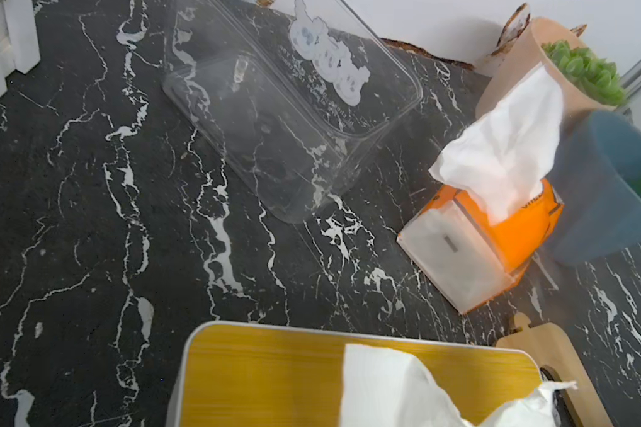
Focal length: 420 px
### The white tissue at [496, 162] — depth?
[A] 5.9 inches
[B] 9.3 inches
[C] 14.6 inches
C

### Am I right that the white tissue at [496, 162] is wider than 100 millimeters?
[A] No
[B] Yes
A

